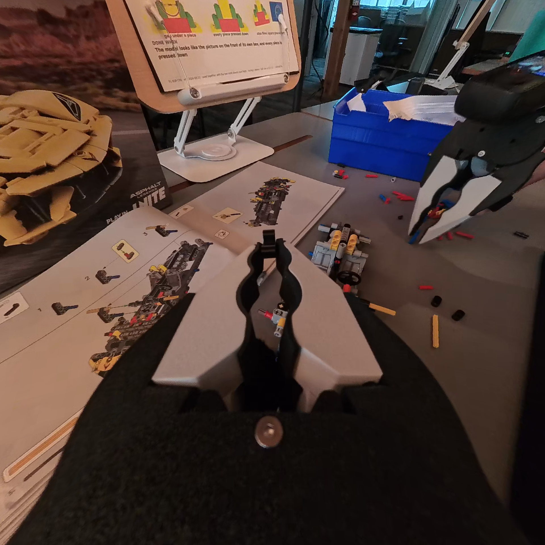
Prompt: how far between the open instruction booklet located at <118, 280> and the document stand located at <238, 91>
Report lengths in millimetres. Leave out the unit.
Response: 328

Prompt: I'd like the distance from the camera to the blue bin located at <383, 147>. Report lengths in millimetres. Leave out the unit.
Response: 437

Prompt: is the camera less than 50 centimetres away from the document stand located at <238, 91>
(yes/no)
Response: yes

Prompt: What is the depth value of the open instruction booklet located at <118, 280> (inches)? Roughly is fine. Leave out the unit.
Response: 10

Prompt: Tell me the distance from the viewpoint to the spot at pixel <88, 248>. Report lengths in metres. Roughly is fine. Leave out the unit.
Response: 0.27

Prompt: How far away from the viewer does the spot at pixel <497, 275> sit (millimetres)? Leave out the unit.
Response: 294

